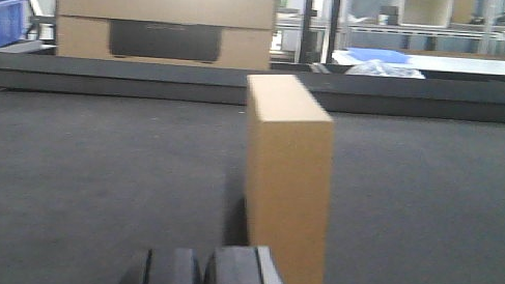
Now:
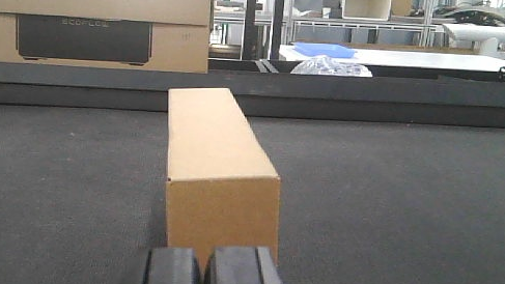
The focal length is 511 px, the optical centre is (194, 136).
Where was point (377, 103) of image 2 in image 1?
[424, 100]
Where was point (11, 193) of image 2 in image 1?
[116, 158]
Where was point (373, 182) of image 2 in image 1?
[414, 163]
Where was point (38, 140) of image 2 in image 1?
[129, 122]
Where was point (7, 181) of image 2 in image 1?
[111, 150]
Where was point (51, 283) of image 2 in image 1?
[157, 215]
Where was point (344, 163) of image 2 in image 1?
[390, 148]
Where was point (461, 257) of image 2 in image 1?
[483, 217]
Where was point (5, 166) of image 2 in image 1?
[107, 140]
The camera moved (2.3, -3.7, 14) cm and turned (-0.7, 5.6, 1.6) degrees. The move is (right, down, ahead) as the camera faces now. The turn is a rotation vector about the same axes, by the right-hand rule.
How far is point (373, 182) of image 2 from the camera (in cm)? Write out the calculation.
Same point in image 1: (414, 163)
Lens distortion: small
Without the rotation = (414, 163) rotated by (0.7, -5.6, -1.6) degrees = (357, 151)
Shift in y = 151 − 182 = -31 px
Pixels from centre = 151 − 136 = 15 px
Depth = (focal length × move down − pixels from centre × move ahead) ÷ shift = (511 × (-3.7) − 15 × 14) ÷ (-31) = (-1890.7 − 210) ÷ (-31) = -2100.7 ÷ (-31) = 67.8 cm
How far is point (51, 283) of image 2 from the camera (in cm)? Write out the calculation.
Same point in image 1: (157, 215)
Lens distortion: small
Without the rotation = (157, 215) rotated by (0.7, -5.6, -1.6) degrees = (109, 211)
Shift in y = 211 − 283 = -72 px
Pixels from centre = 211 − 136 = 75 px
Depth = (focal length × move down − pixels from centre × move ahead) ÷ shift = (511 × (-3.7) − 75 × 14) ÷ (-72) = (-1890.7 − 1050) ÷ (-72) = -2940.7 ÷ (-72) = 40.8 cm
